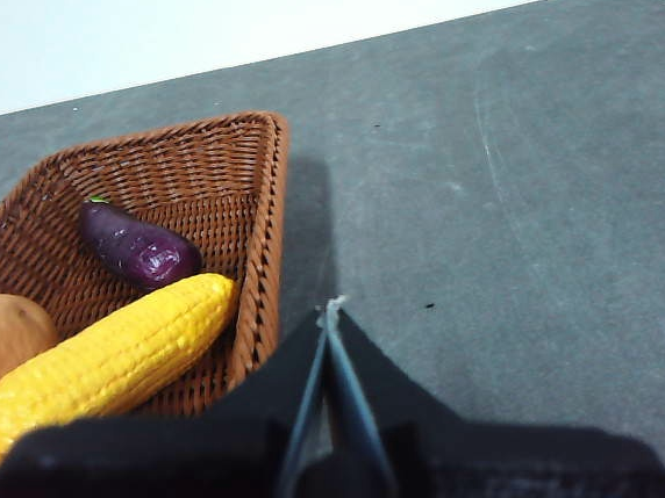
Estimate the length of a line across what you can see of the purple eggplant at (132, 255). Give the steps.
Actual span ≈ 3.4 cm
Opposite edges: (122, 278), (148, 223)
Span in pixels = √((148 − 122)² + (278 − 223)²) = 61 px
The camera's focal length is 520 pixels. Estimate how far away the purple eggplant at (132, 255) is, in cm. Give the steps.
Depth = focal length × actual span ÷ span in pixels = 520 × 3.4 ÷ 61 = 29.0 cm
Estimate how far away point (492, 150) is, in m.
0.414
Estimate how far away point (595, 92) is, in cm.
46.1
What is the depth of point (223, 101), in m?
0.613
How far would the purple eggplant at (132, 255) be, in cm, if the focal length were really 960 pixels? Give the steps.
Depth = focal length × actual span ÷ span in pixels = 960 × 3.4 ÷ 61 = 53.5 cm
